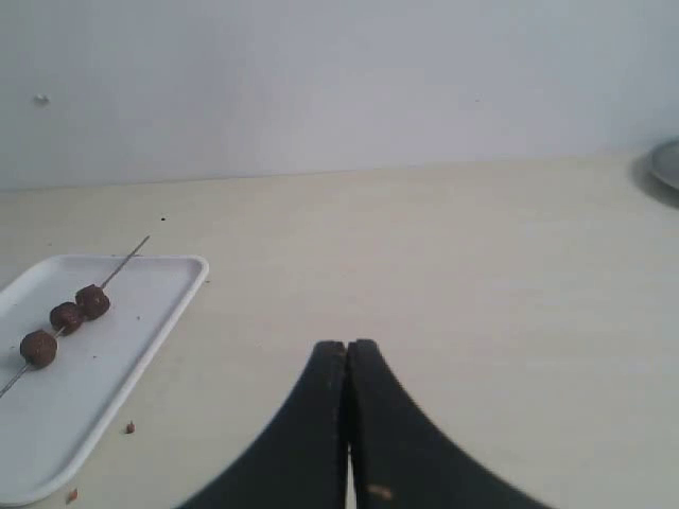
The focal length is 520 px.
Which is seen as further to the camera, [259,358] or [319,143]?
[319,143]

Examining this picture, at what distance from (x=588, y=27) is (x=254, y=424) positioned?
0.523 meters

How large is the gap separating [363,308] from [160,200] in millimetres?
343

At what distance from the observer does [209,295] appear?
474 millimetres

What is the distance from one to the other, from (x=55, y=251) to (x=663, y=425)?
0.564m

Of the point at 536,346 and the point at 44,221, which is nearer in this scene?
the point at 536,346

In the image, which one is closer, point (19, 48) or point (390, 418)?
point (390, 418)

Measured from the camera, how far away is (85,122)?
26.87 inches

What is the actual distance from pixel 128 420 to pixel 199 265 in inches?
7.04

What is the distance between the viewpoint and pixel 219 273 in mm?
506

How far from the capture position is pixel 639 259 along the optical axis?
1.538 ft

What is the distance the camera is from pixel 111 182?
2.398ft

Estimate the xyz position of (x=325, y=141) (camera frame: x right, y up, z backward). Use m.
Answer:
(-0.016, 0.118, -0.667)

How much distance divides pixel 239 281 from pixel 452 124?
0.330m

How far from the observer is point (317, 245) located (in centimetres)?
53.5

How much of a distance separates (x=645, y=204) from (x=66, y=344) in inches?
22.45

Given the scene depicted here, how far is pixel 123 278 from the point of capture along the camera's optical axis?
50.8 centimetres

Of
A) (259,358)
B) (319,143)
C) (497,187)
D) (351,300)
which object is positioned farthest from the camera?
(319,143)

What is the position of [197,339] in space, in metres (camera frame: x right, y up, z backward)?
(-0.113, -0.086, -0.423)

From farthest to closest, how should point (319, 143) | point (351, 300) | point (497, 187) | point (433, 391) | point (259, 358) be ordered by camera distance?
point (319, 143), point (497, 187), point (351, 300), point (259, 358), point (433, 391)

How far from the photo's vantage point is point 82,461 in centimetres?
32.8

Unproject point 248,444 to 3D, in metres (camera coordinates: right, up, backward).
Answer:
(-0.056, -0.134, -0.333)

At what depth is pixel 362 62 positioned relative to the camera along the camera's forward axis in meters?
0.604
